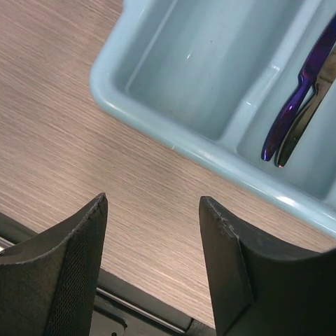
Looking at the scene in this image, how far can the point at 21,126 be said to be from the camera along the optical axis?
31.0 cm

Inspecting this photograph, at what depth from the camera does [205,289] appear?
0.319 meters

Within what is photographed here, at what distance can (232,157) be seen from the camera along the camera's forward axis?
8.90 inches

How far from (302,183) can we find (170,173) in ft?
0.486

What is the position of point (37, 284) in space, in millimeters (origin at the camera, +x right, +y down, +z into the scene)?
(-30, 27, 63)

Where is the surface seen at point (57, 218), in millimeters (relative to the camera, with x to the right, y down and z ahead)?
(-127, 58, 313)

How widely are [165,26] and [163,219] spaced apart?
0.210 m

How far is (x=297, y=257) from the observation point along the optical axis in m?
0.069

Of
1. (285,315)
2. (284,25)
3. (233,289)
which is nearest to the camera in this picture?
(285,315)

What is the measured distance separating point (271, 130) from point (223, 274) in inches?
9.68

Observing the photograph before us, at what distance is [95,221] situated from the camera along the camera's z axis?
0.123 m

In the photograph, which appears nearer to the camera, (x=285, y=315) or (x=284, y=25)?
(x=285, y=315)

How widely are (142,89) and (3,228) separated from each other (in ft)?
0.756

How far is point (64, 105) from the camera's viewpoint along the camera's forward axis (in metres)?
0.311

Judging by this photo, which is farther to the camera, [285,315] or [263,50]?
[263,50]

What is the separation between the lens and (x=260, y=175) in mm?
226

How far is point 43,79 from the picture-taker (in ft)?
1.017
